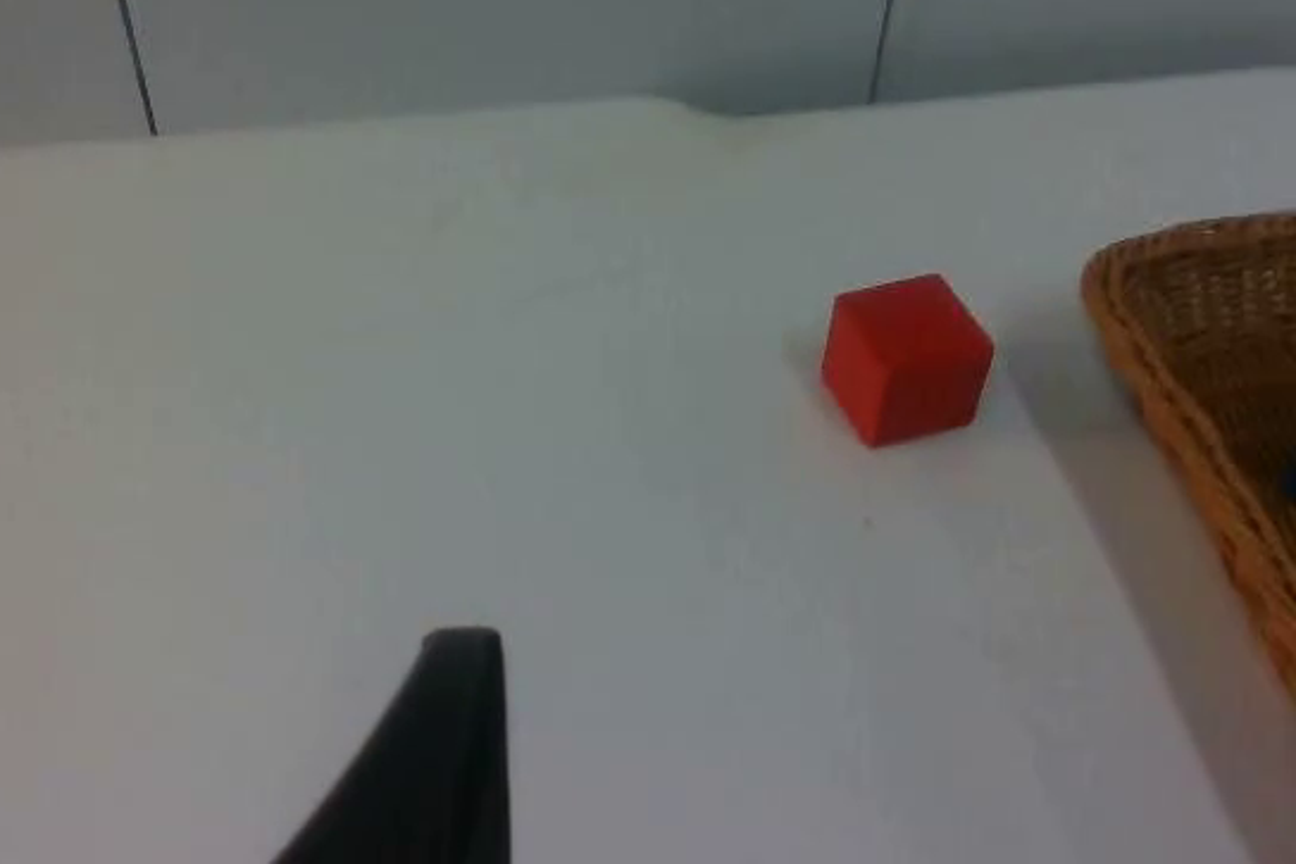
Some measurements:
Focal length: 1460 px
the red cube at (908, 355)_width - 7.5 cm
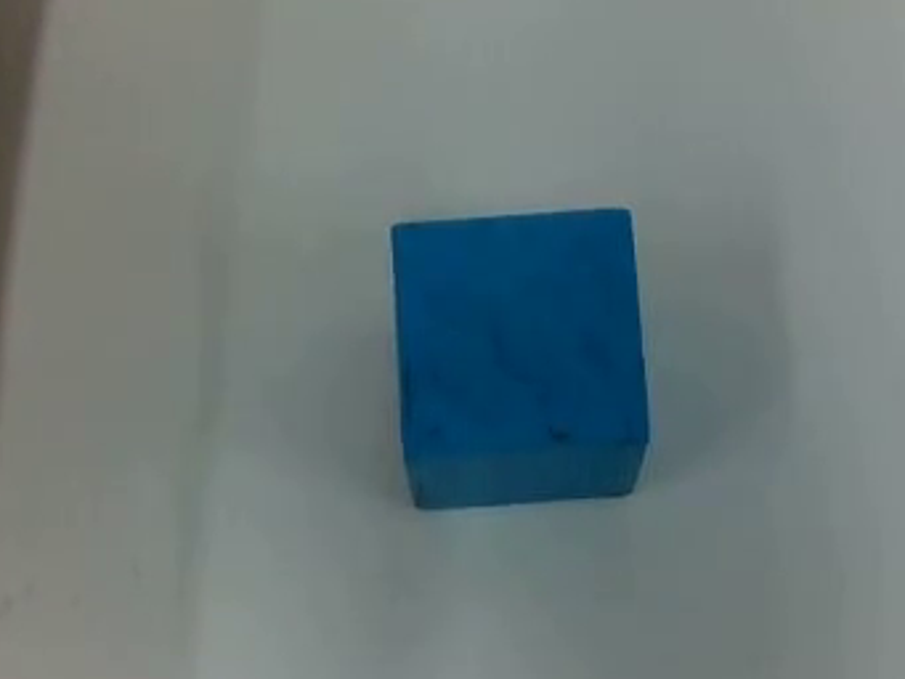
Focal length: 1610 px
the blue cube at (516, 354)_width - 4.9 cm
